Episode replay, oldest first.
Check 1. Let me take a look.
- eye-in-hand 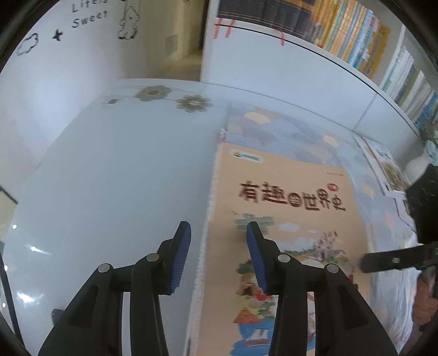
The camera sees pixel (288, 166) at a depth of 17.7 cm.
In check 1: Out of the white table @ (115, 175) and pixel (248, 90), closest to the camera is the white table @ (115, 175).
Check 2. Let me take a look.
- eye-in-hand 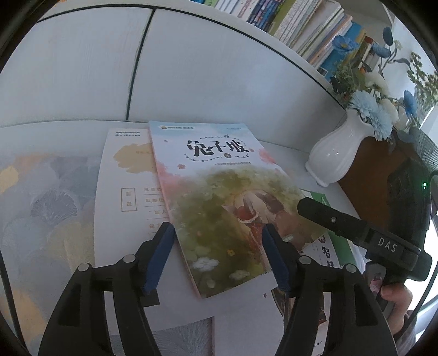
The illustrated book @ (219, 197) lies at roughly 15.8 cm from the camera.
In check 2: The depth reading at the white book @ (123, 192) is 13.7 cm.
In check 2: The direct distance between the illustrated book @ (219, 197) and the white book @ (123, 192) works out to 9.0 cm.
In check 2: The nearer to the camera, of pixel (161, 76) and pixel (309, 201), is pixel (309, 201).
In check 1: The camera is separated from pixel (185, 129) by 27.1 cm.
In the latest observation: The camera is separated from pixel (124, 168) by 15.5 cm.
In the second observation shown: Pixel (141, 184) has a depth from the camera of 15.1 cm.
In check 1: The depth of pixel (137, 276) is 6.4 cm.
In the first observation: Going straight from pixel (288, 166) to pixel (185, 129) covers 17.9 cm.
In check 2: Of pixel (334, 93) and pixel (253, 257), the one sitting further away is pixel (334, 93).
